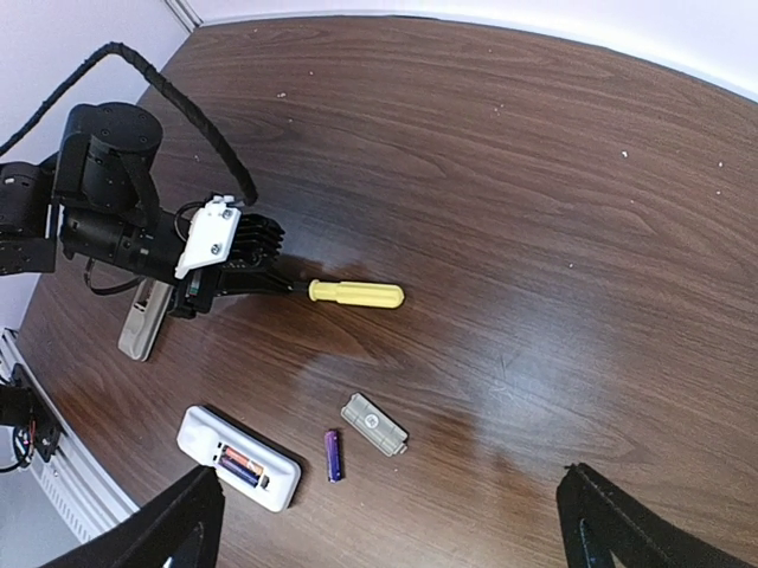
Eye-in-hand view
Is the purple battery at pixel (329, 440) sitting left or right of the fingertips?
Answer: left
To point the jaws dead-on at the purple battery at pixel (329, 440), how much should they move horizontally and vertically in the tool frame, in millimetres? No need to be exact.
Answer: left by 47 mm / down by 158 mm
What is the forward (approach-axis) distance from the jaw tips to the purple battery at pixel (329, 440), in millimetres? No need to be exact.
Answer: approx. 170 mm
